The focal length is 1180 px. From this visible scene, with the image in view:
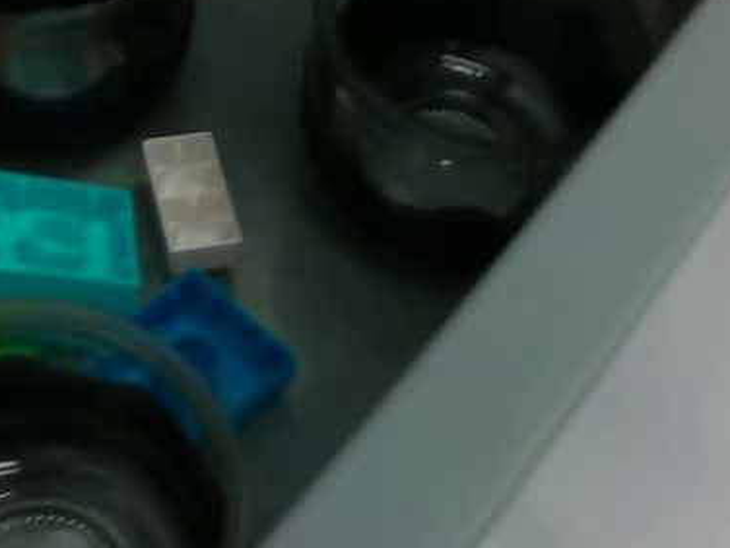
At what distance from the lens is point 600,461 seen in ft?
0.855

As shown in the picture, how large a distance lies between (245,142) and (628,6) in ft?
0.302

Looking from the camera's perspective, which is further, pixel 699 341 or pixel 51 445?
pixel 699 341

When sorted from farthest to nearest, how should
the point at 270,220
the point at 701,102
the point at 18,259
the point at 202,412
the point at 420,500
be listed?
the point at 270,220
the point at 18,259
the point at 202,412
the point at 701,102
the point at 420,500

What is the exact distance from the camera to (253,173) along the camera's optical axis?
0.286 metres

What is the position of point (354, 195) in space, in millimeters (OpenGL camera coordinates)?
(-2, 17, -261)

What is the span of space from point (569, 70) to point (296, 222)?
7.3 cm

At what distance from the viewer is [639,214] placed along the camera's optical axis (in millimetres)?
94

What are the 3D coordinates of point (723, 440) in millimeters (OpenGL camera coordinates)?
(79, -37, -269)

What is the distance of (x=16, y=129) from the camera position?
10.33 inches

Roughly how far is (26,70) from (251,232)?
62 millimetres

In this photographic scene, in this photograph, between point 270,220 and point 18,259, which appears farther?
point 270,220

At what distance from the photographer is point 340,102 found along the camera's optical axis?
0.805ft

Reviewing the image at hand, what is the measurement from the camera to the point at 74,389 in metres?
0.216

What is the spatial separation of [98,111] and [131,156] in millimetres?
18

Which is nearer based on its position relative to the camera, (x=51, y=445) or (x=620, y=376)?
(x=51, y=445)

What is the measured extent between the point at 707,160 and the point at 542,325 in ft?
0.074

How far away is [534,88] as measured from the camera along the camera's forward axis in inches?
11.58

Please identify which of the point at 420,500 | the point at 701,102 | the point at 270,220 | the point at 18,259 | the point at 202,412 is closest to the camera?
the point at 420,500

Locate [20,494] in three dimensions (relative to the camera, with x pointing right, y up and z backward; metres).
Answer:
(-0.067, -0.043, -0.223)

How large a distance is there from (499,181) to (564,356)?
15.8 cm

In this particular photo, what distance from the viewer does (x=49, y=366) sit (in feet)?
0.697

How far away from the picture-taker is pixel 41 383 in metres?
0.214
